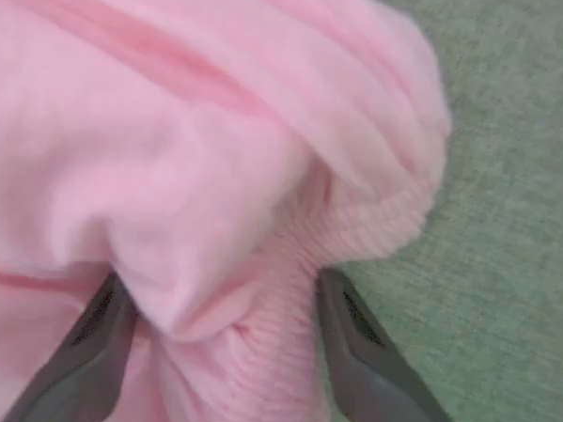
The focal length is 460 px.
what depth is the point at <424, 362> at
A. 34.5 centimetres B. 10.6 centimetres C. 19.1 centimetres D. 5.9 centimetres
B.
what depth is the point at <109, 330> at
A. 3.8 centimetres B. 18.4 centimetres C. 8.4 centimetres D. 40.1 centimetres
C.
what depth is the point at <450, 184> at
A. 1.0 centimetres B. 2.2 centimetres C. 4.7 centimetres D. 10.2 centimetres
D.
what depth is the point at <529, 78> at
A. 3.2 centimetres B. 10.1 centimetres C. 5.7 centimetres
B.
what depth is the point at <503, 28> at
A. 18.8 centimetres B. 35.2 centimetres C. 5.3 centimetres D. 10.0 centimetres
D.
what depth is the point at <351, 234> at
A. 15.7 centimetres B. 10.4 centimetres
B.
